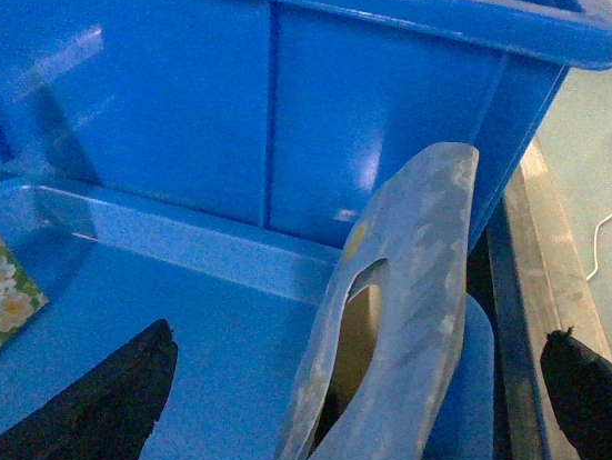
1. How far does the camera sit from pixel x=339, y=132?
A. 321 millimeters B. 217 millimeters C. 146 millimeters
B. 217 millimeters
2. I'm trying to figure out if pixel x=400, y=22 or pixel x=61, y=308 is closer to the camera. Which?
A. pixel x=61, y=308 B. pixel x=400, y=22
B. pixel x=400, y=22
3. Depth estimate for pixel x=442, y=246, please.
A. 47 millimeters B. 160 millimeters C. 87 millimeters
C. 87 millimeters
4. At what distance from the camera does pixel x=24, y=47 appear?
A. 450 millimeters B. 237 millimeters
B. 237 millimeters
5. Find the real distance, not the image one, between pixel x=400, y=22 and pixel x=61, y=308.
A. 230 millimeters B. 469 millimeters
A. 230 millimeters
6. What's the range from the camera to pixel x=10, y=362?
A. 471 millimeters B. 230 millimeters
B. 230 millimeters
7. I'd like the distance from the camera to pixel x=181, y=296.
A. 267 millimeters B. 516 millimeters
A. 267 millimeters
